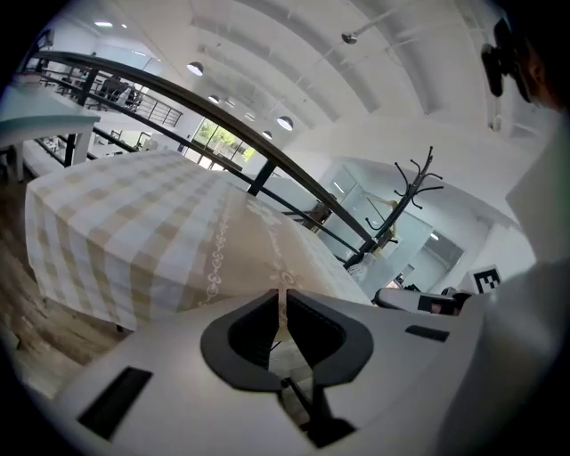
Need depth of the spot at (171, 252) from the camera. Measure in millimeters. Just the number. 151
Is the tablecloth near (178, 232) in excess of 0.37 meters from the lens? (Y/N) N
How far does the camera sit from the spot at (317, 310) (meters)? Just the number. 0.072
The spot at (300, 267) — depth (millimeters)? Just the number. 359
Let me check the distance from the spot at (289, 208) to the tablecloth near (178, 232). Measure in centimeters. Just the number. 69.4
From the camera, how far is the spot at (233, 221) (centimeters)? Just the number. 33.4
